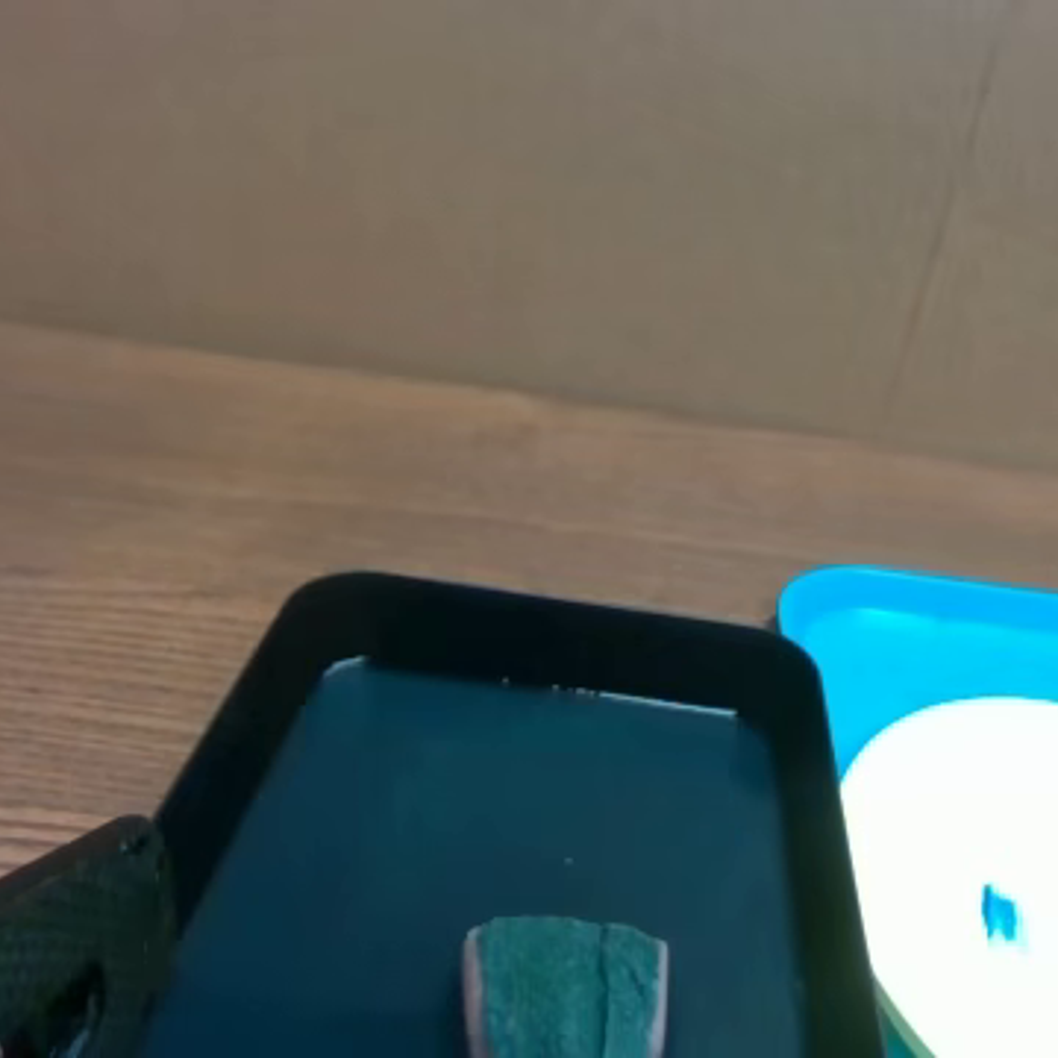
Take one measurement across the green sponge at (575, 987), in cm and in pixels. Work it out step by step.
Real span ≈ 4.9 cm
Edges: (465, 987), (665, 987)
Span in the image = 665 − 465 = 200 px
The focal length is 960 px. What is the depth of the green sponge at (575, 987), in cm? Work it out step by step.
Distance = focal length × real span / span in the image = 960 × 4.9 / 200 = 23.5 cm
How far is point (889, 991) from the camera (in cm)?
25.5
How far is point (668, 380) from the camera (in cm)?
61.3
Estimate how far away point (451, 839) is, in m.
0.30
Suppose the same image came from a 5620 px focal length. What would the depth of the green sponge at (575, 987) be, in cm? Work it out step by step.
Distance = focal length × real span / span in the image = 5620 × 4.9 / 200 = 137.7 cm
